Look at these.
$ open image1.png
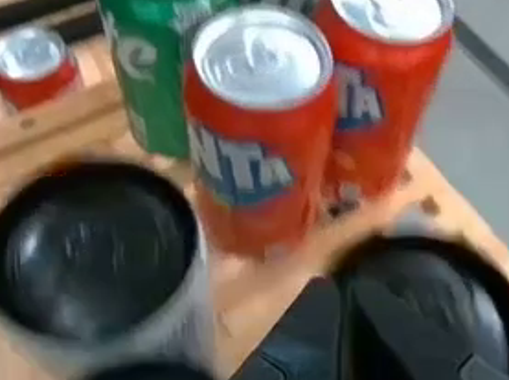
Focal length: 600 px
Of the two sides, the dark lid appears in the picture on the left.
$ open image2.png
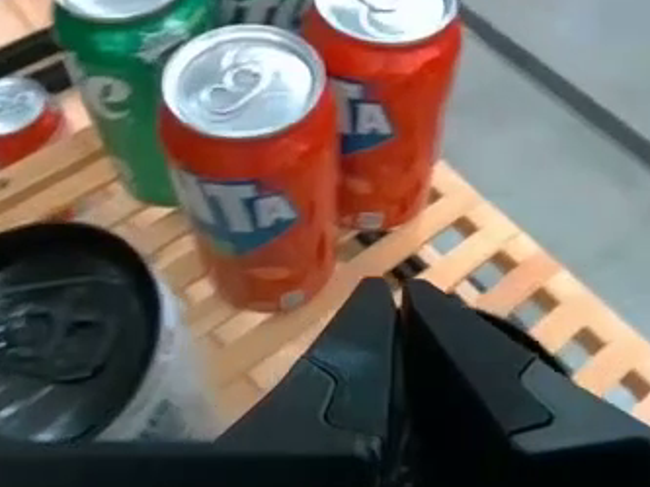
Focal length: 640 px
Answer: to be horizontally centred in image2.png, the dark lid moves right.
